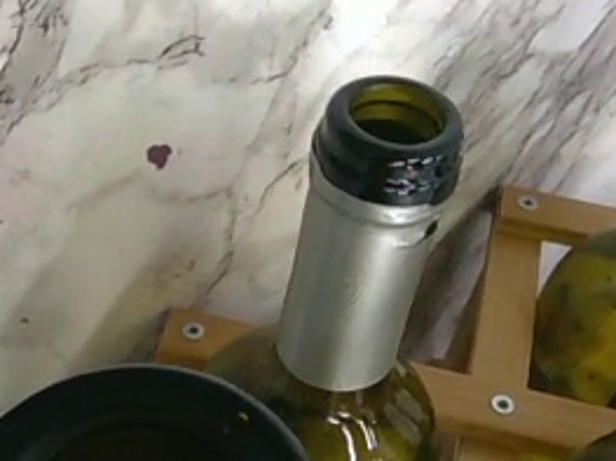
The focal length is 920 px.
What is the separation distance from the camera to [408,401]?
0.771 ft

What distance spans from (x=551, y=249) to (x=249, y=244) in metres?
0.13

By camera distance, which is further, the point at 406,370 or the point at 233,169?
the point at 233,169

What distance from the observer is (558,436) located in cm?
27.9

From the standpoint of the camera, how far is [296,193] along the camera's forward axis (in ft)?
1.03

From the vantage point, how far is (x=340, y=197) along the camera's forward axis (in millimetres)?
181

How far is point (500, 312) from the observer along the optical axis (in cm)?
33.3

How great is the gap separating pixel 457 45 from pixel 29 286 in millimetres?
158

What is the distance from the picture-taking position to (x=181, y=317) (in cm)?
31.3

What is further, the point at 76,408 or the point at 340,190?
the point at 340,190

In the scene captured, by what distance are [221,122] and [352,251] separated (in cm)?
9.7

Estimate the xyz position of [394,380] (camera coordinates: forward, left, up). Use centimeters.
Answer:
(22.9, -2.1, -3.7)

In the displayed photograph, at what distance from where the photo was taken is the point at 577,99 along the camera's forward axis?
37.8cm

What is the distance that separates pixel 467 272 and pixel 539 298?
3.19 inches

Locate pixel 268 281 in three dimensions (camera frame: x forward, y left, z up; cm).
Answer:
(33.9, 1.5, -1.9)

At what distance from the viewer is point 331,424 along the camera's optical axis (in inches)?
8.68

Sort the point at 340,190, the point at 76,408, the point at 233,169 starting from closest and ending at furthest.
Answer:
the point at 76,408 < the point at 340,190 < the point at 233,169

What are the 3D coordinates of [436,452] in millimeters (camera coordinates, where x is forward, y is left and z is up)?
(249, -35, -61)

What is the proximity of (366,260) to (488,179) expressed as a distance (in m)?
0.20

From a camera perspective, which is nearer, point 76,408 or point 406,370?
point 76,408

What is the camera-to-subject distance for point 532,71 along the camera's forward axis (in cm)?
34.6

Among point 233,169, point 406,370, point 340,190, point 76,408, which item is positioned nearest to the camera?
point 76,408
